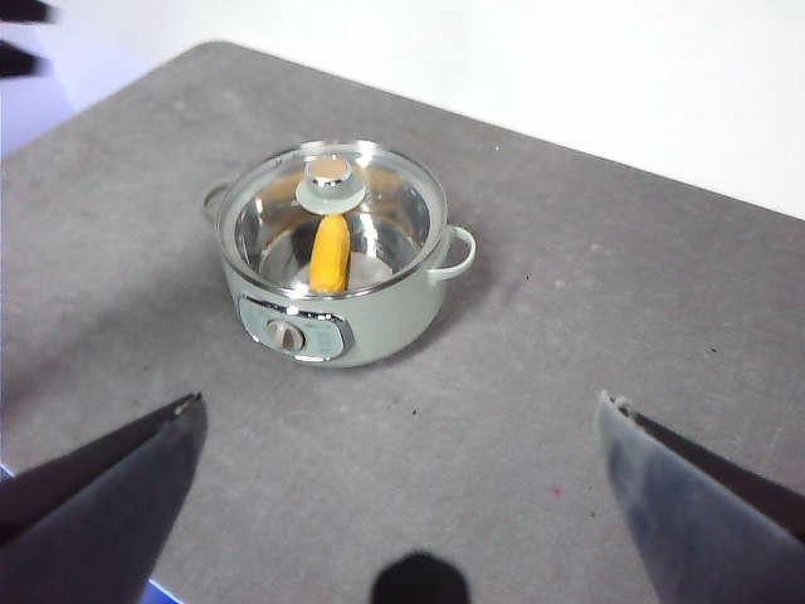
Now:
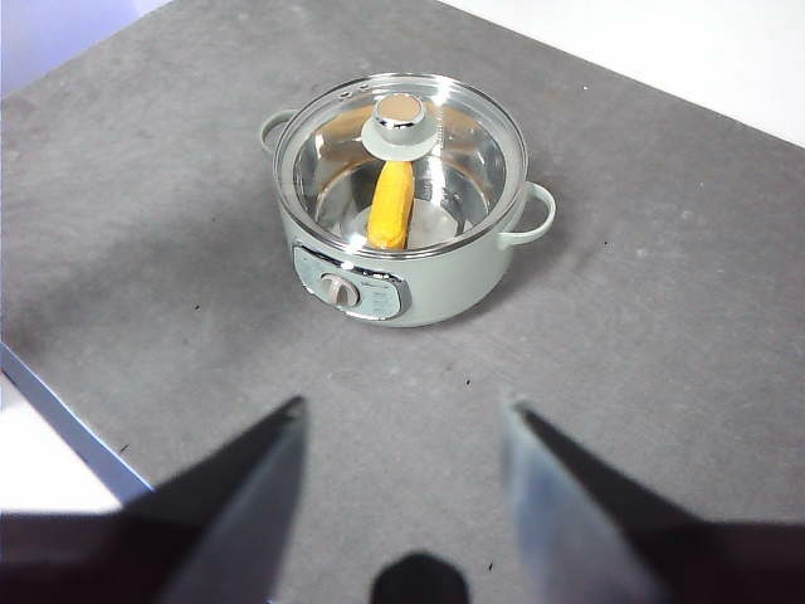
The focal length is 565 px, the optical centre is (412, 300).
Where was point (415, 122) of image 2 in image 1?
[344, 179]
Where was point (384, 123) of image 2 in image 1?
[316, 182]
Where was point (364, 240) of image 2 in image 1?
[306, 288]
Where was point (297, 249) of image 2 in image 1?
[242, 301]
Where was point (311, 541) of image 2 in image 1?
[272, 581]
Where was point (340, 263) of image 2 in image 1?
[284, 309]
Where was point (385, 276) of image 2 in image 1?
[327, 316]
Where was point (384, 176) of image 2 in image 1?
[321, 231]
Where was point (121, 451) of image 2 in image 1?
hidden
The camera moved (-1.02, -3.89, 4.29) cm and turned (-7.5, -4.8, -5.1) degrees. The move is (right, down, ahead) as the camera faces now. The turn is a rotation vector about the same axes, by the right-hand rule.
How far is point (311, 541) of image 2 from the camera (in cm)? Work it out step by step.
Match in image 1: (272, 581)
Lens distortion: small
Corrected for the turn = (272, 581) rotated by (7.5, 4.8, 5.1) degrees = (308, 480)
Parallax in y = 480 - 541 = -61 px
Pixels from centre = 480 - 300 = 180 px
Depth = (focal length × move down - pixels from centre × move ahead) / parallax = (565 × (-3.89) - 180 × 4.29) / (-61) = (-2197.85 - 772.2) / (-61) = -2970.05 / (-61) = 48.7 cm
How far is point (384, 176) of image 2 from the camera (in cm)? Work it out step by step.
Match in image 1: (321, 231)
Lens distortion: small
Corrected for the turn = (321, 231) rotated by (7.5, 4.8, 5.1) degrees = (377, 149)
Parallax in y = 149 - 176 = -27 px
Pixels from centre = 149 - 300 = -151 px
Depth = (focal length × move down - pixels from centre × move ahead) / parallax = (565 × (-3.89) - (-151) × 4.29) / (-27) = (-2197.85 - (-647.79)) / (-27) = -1550.06 / (-27) = 57.4 cm
